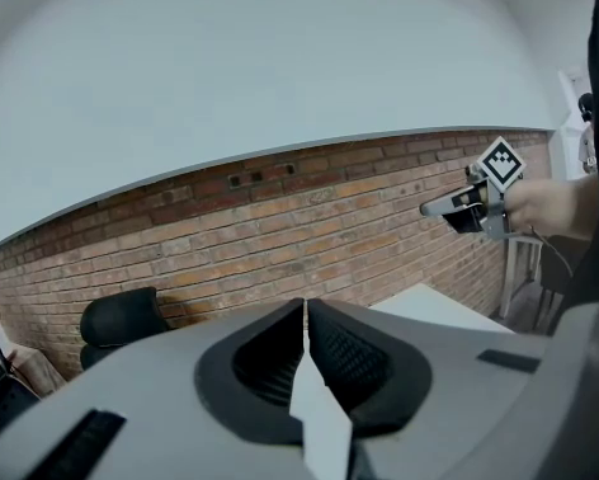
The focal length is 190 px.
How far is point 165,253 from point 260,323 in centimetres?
70.9

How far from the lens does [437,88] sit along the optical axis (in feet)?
1.722

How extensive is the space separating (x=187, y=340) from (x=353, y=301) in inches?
32.02

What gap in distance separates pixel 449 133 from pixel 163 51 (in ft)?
4.150

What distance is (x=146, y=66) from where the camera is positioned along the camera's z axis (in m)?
0.336

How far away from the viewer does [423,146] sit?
28.23 inches

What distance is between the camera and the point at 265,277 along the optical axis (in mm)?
705

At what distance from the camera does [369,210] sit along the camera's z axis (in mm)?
728

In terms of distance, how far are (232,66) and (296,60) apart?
19.2 centimetres

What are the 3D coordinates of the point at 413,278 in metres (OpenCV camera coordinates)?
(0.536, 0.197, 0.847)

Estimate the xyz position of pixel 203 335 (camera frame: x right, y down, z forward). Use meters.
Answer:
(-0.039, 0.041, 0.072)

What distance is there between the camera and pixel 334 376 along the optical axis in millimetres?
91

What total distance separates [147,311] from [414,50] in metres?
1.336

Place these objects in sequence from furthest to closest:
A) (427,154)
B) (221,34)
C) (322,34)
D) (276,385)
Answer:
(427,154), (322,34), (221,34), (276,385)

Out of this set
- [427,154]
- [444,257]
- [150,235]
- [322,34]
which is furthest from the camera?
[444,257]

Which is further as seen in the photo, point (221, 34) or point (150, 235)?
point (150, 235)

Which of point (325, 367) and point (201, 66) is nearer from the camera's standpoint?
point (325, 367)

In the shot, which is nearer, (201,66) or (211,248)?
(201,66)

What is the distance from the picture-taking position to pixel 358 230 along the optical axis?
736mm

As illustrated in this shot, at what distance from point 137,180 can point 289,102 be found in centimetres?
49.0

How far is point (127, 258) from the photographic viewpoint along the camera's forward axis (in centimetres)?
59.4

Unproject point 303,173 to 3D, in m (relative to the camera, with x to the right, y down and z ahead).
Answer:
(0.016, -0.235, 0.648)

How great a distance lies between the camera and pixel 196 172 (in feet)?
1.892
